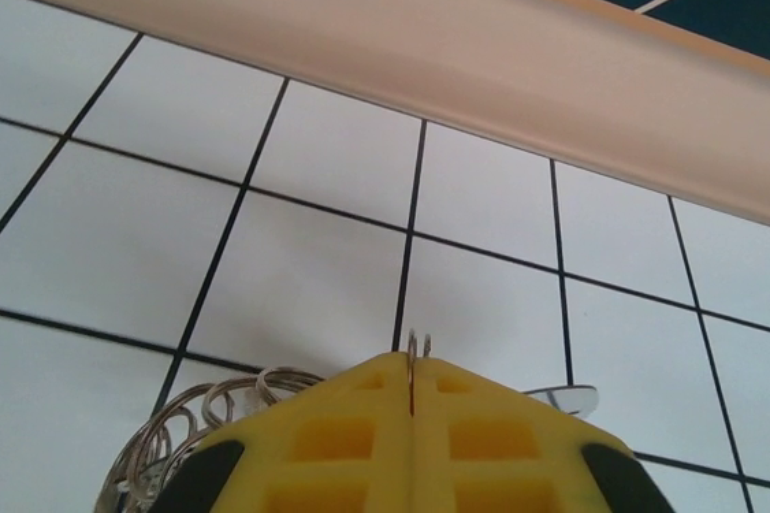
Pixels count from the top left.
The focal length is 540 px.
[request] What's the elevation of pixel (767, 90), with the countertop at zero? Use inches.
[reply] 3.6 inches.
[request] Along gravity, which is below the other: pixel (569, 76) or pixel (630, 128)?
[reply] Pixel (630, 128).
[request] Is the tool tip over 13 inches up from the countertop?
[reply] No.
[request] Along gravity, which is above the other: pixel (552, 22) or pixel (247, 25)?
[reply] Pixel (552, 22).
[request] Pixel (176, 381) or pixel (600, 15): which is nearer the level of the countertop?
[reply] Pixel (176, 381).
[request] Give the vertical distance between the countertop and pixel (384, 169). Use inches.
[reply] 0.0 inches.
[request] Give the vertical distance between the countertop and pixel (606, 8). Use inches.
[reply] 4.2 inches.
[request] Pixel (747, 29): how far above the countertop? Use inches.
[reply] 4.9 inches.
